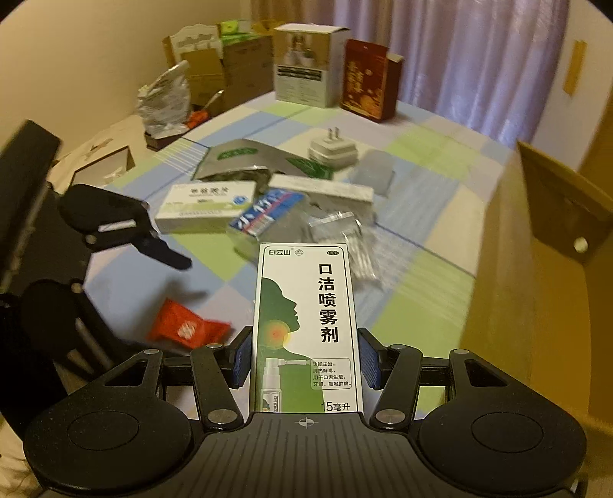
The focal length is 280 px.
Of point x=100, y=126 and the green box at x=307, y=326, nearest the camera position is the green box at x=307, y=326.
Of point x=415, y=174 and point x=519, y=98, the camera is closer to point x=415, y=174.
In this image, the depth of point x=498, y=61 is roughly 84.5 cm.
